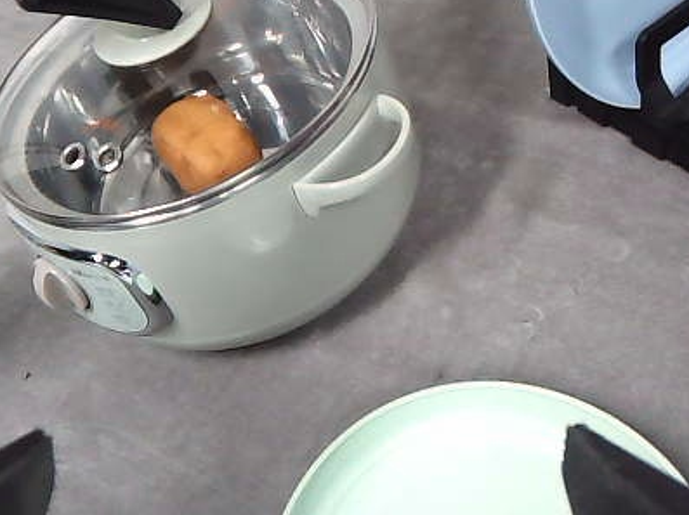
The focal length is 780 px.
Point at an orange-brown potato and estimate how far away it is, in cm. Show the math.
Location: (200, 137)
Edge pixels: (166, 164), (237, 117)
Span in pixels = √((237 - 166)² + (164 - 117)²) = 85 px
Real span ≈ 5.4 cm
Distance from the camera = focal length · real span / span in pixels = 780 · 5.4 / 85 = 49.6 cm
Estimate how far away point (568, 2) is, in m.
0.457
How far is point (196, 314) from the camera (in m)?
0.431
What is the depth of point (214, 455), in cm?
45.0
